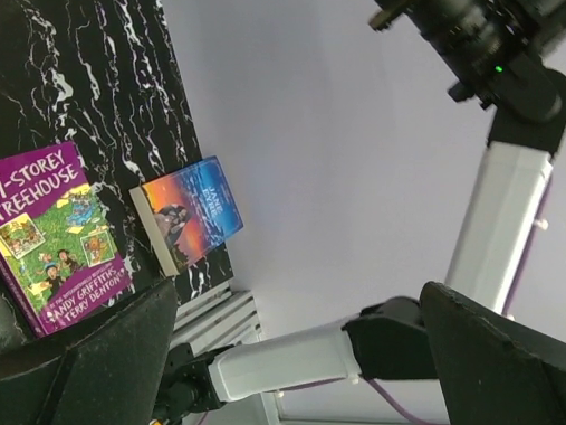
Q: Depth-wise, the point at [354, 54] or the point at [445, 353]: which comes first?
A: point at [445, 353]
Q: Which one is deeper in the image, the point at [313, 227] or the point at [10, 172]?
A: point at [313, 227]
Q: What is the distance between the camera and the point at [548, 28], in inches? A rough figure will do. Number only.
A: 14
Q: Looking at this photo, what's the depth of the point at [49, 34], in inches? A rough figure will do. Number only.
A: 24
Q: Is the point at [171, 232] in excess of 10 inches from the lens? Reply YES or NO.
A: YES
